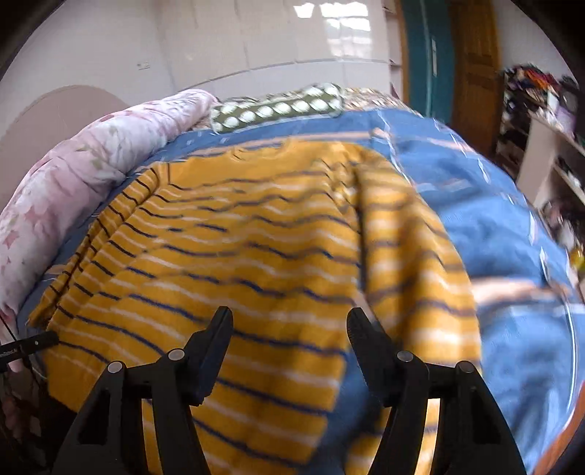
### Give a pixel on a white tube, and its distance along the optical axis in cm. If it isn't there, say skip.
skip

### what depth is pixel (111, 335) at
(in cm) Roughly is fine.
Roughly 16 centimetres

### Locate the sweater and estimate the distance from the camera (cm). If it isn't there, say skip.
(238, 263), 20 centimetres

